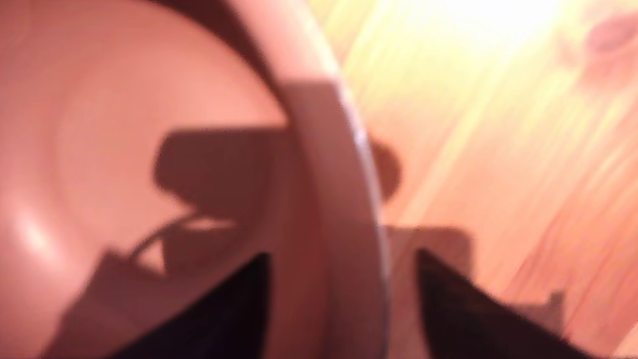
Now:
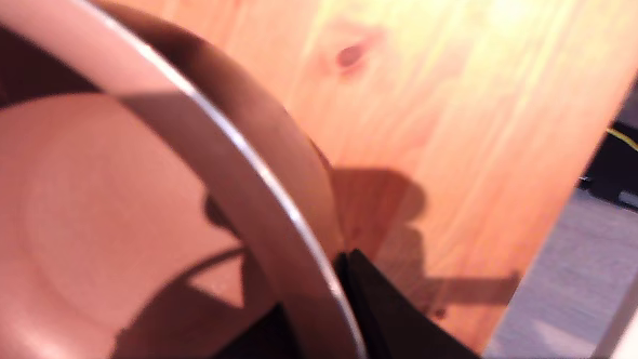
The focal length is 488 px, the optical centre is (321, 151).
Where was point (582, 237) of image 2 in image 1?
hidden
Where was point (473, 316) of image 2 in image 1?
out of view
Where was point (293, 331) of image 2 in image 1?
on the gripper
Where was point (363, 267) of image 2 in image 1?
on the gripper
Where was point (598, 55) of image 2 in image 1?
out of view
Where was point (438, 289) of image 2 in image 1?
out of view
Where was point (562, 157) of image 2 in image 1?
out of view
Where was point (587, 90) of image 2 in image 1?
out of view
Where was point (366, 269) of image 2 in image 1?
on the gripper
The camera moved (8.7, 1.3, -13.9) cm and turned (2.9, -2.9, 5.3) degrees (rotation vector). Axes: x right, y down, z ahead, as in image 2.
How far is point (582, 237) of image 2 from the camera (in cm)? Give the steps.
Match in image 1: hidden, so can't triangulate
Depth by eye ≈ 104.0 cm
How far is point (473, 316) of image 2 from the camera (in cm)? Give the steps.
Match in image 1: out of view, so can't triangulate
Depth by eye ≈ 32.0 cm
